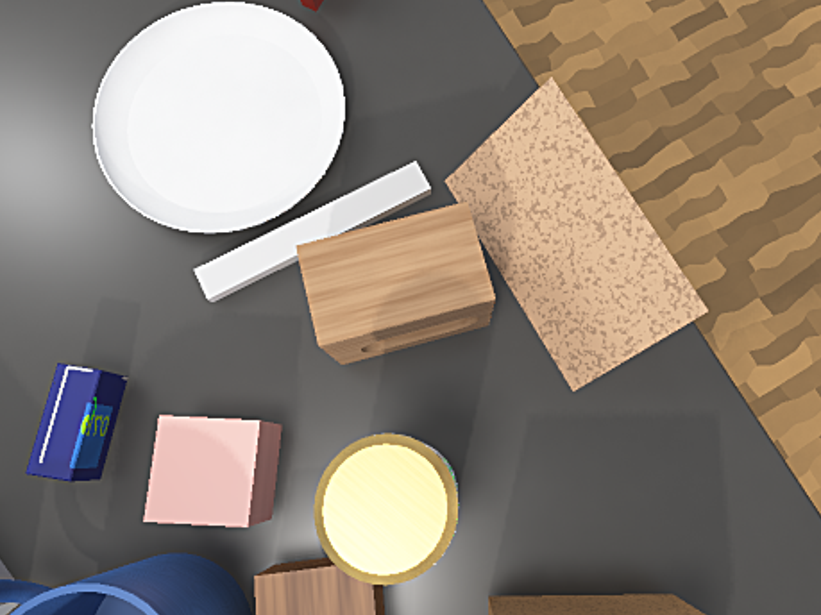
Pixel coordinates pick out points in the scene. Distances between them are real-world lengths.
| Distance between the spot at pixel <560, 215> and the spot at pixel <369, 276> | 111 millimetres |
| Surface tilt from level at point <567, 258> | 46 deg |
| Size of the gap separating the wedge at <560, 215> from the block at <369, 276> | 9 millimetres |
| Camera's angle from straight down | 11 deg |
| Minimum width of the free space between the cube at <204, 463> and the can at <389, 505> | 44 millimetres |
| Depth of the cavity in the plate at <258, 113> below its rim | 11 millimetres |
